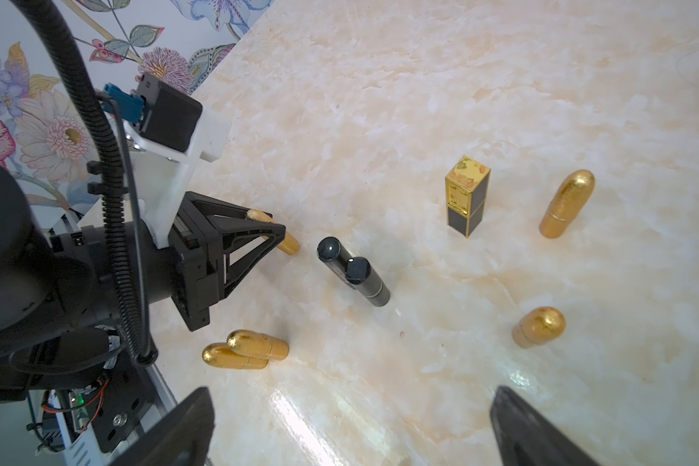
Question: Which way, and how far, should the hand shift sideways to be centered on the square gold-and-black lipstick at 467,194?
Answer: Right: 8.2cm

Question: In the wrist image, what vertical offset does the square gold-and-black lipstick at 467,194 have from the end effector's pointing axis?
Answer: Up: 2.6cm

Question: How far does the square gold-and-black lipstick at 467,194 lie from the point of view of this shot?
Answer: About 20.7cm

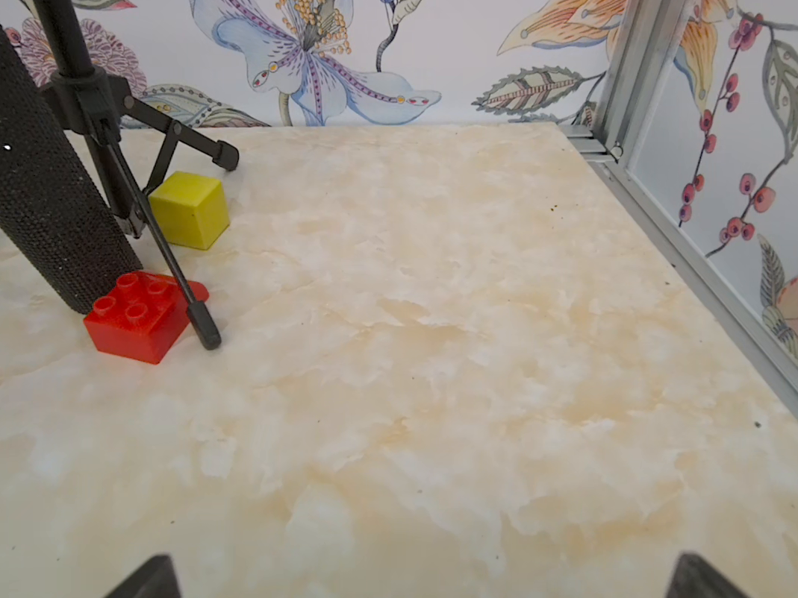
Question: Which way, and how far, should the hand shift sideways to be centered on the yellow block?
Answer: Left: 13.2cm

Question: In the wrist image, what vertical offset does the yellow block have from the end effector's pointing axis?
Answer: Up: 0.7cm

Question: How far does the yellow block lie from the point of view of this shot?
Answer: About 28.0cm

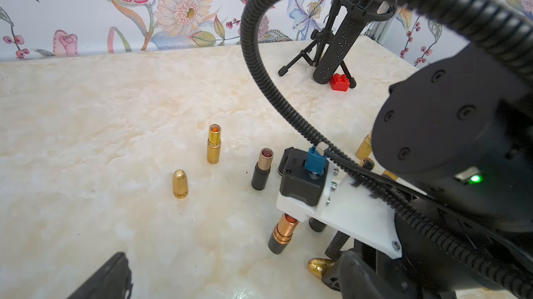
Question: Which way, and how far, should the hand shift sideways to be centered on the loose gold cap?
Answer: Left: 6.6cm

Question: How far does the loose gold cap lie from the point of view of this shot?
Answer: About 28.6cm

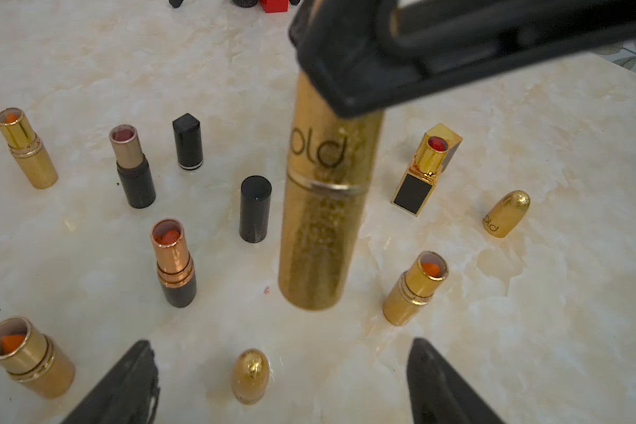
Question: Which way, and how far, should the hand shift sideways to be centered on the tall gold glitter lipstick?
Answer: Right: 0.8cm

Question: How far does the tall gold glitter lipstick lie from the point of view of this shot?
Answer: About 7.9cm

